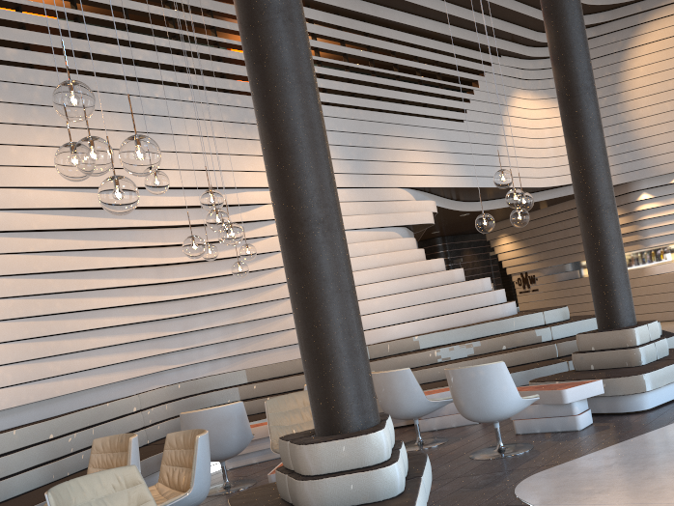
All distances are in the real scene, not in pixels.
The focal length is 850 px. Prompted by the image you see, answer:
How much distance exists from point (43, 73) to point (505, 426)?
5.26 metres

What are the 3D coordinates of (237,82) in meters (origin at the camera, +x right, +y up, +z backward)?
(-1.10, 1.87, -9.69)

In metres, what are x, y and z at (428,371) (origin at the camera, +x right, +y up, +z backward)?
(1.03, -1.33, -9.49)

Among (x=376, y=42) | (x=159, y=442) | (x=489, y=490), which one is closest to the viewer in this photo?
(x=489, y=490)

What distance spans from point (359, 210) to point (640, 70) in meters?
7.36

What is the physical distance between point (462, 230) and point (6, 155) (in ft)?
47.4

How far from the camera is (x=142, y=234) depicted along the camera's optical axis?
8.51 meters

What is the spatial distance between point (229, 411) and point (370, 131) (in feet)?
17.7

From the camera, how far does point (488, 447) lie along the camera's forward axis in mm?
7016

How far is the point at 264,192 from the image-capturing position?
9.73m

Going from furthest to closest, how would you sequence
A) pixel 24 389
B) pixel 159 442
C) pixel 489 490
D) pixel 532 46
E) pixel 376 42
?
1. pixel 532 46
2. pixel 376 42
3. pixel 159 442
4. pixel 24 389
5. pixel 489 490

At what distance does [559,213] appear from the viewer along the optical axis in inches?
707

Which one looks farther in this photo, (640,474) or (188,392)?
(188,392)

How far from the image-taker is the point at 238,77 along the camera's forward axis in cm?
986

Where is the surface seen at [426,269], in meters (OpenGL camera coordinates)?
(1.14, -0.22, -10.88)

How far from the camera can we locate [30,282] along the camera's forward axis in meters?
7.36

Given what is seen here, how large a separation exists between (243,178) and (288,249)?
16.0 feet

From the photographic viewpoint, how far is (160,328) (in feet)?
29.5

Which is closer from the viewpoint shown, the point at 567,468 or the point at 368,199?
the point at 567,468

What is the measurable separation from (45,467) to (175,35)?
4.63m

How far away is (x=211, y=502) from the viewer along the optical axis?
6.98 m

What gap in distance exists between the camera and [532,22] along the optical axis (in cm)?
1487

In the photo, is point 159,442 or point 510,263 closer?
point 159,442
